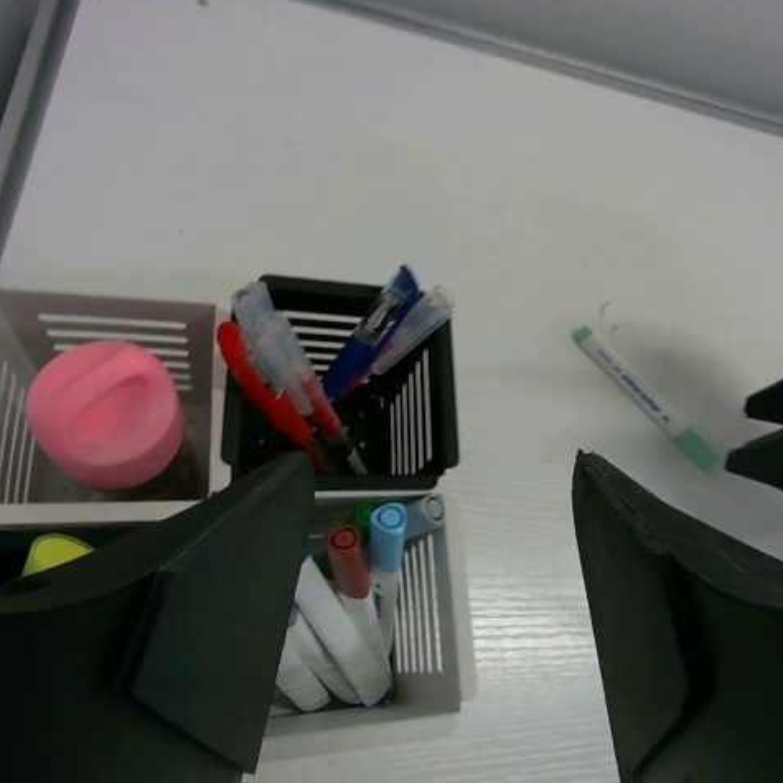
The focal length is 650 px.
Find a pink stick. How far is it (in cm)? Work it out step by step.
Location: (104, 414)
Edges: (73, 347), (141, 485)
Span in the image = sqrt((141 - 73)^2 + (485 - 347)^2) = 154 px
True span ≈ 4.8 cm
Distance = focal length * true span / span in the image = 650 * 4.8 / 154 = 20.3 cm
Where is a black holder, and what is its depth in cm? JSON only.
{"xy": [427, 404], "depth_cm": 26.6}
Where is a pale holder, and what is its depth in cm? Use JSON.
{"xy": [436, 627], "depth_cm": 23.8}
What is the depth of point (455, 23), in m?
0.53
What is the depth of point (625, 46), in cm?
57.5
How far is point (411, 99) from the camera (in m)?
0.46
